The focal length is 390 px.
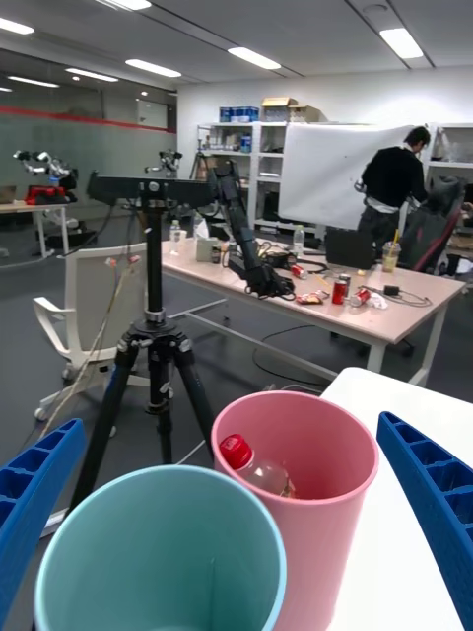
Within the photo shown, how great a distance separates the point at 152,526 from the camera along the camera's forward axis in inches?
13.44

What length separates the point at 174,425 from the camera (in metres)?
2.059

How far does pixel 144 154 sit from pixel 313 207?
3823mm

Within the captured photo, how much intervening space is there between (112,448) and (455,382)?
7.381ft

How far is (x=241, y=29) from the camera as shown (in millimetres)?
4795

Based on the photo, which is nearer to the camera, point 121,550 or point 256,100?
point 121,550

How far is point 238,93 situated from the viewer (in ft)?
23.770

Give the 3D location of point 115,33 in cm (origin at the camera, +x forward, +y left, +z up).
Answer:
(524.9, 163.4, 390.2)

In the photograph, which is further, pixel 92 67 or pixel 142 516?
pixel 92 67

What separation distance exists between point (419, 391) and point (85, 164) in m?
7.616

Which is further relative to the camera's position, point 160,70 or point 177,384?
point 160,70

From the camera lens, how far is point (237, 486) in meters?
0.324

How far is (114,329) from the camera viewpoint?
6.310ft

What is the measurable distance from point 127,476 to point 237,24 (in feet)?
18.766

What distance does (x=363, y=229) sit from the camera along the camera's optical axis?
412.7cm

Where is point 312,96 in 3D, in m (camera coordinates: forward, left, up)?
(6.571, -1.335, 3.790)

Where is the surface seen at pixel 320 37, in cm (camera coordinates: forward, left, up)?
(490.0, -109.9, 357.8)

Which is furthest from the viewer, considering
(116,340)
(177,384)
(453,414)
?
(177,384)

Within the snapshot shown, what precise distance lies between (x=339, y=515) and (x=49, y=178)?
19.645ft

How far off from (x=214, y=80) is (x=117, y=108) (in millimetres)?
1906

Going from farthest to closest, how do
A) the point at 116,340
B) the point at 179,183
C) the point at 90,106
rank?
the point at 90,106 > the point at 116,340 > the point at 179,183

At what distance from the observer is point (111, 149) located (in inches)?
289.78

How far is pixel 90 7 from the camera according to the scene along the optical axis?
451.2 cm
